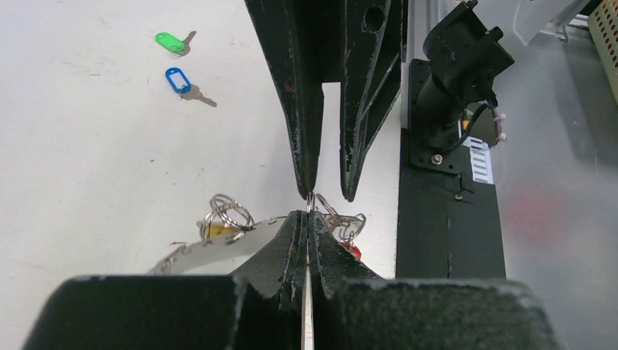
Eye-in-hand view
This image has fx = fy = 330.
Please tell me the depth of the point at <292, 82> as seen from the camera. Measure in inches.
6.0 inches
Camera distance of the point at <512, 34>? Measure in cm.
34.0 centimetres
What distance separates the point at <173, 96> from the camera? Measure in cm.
43.9 centimetres
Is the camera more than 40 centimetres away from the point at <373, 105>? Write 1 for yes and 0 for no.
0
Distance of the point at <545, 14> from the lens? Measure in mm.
326 millimetres
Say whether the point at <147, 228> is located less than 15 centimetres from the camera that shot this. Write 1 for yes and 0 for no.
0
